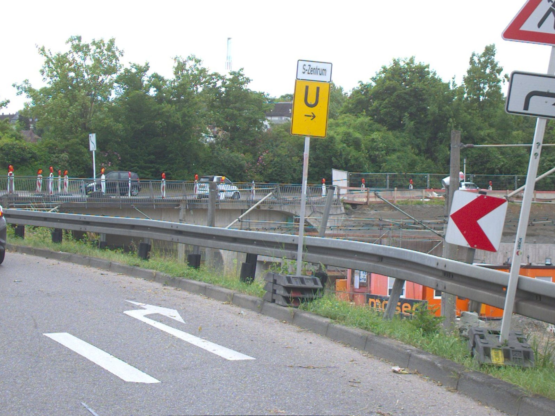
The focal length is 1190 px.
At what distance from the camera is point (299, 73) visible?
13.0 meters

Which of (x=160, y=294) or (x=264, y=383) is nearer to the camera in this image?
(x=264, y=383)

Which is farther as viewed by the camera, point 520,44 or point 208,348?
point 208,348

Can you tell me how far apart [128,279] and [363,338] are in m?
7.42

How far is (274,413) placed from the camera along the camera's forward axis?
7.75m

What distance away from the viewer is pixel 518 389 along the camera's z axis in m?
7.82

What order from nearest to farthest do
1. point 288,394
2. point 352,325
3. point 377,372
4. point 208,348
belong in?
point 288,394 < point 377,372 < point 208,348 < point 352,325

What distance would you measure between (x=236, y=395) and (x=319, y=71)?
543 centimetres

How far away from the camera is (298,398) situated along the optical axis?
27.1 feet

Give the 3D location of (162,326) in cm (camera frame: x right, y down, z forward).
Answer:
(-118, 122, 1225)

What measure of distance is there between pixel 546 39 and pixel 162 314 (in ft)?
20.0

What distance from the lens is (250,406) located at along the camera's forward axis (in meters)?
8.02

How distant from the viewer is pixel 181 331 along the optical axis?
11.9 metres

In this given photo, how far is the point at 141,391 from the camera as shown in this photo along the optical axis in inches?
338

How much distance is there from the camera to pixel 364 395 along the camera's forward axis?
854 centimetres

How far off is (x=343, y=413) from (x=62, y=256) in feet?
47.2

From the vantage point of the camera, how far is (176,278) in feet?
54.1

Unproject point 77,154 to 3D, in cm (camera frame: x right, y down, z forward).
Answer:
(-1312, -347, 7778)

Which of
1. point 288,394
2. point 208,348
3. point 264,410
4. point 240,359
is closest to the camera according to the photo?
point 264,410

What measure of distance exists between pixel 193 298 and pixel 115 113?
2575 inches

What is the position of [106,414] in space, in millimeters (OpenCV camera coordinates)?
(-1111, 1333, 7720)

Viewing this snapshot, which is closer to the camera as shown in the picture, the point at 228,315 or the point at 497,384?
the point at 497,384

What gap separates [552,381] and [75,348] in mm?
4499
